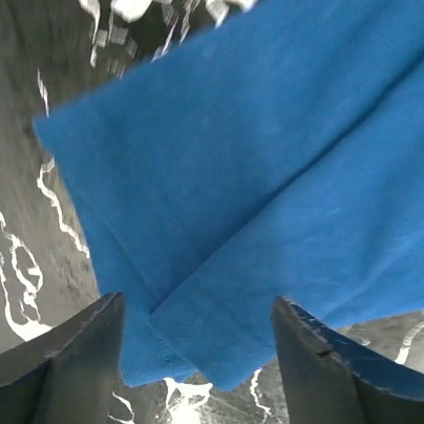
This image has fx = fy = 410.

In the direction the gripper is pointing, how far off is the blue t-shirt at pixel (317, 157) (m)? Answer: approximately 0.053 m
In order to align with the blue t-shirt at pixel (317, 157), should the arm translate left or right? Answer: right
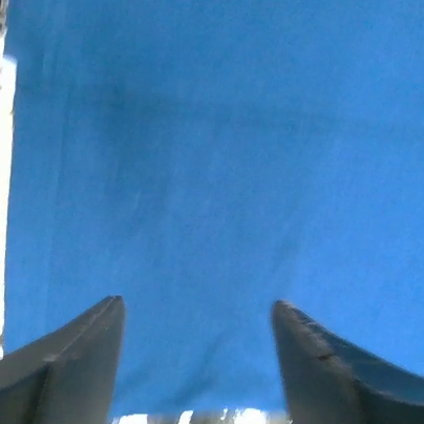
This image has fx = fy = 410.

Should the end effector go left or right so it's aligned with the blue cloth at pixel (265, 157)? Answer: right
